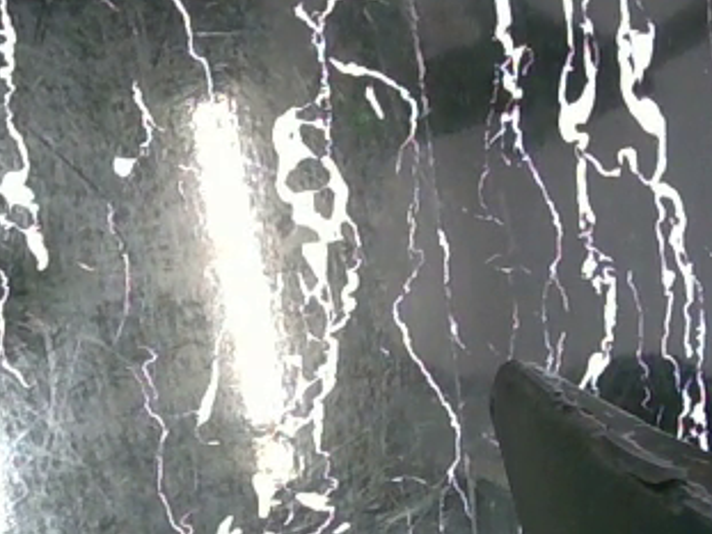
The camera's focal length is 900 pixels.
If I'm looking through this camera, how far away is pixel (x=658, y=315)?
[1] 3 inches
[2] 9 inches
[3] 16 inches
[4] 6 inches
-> 3
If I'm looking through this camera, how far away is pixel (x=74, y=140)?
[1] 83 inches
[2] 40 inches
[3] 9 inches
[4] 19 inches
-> 3
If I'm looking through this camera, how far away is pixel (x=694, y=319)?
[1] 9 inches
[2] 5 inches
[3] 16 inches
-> 3
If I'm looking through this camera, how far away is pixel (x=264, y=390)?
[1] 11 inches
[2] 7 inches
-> 1
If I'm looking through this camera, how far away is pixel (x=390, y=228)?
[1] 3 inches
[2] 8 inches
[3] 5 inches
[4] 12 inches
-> 4
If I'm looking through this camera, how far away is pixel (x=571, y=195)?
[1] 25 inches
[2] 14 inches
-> 2
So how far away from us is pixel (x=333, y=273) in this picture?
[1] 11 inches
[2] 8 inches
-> 1
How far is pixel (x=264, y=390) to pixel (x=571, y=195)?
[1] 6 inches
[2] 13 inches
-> 1
